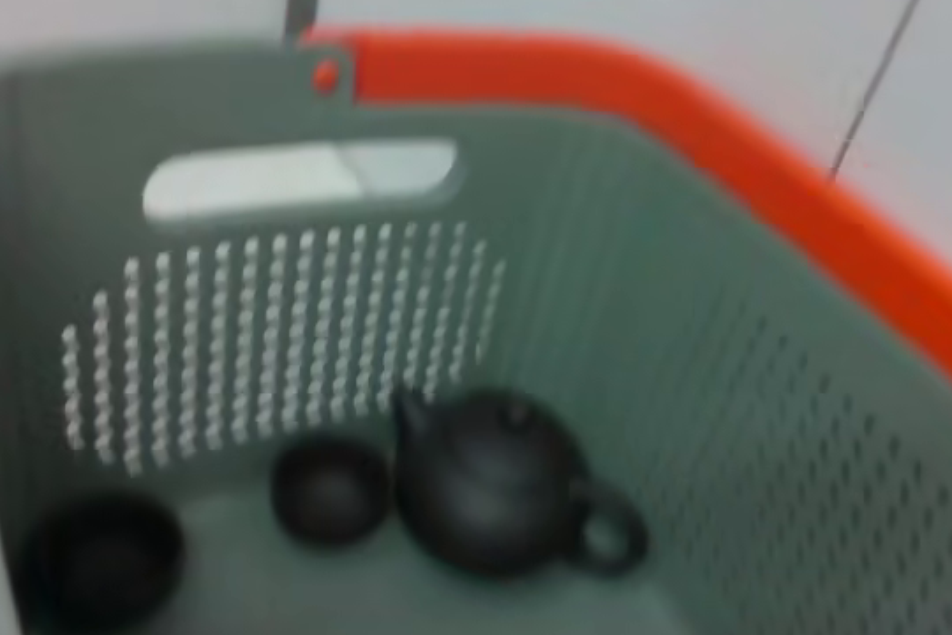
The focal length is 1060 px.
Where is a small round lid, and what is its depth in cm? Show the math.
Position in the image: (330, 489)
Edges: (272, 490), (388, 490)
Size in pixels = 388 - 272 = 116 px
Actual size ≈ 4.6 cm
Distance = focal length × actual size / size in pixels = 1060 × 4.6 / 116 = 42.0 cm
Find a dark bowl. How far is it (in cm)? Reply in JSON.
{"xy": [103, 556], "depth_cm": 38.5}
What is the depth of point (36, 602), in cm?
36.9
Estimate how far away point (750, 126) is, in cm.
37.5
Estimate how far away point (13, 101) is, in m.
0.282
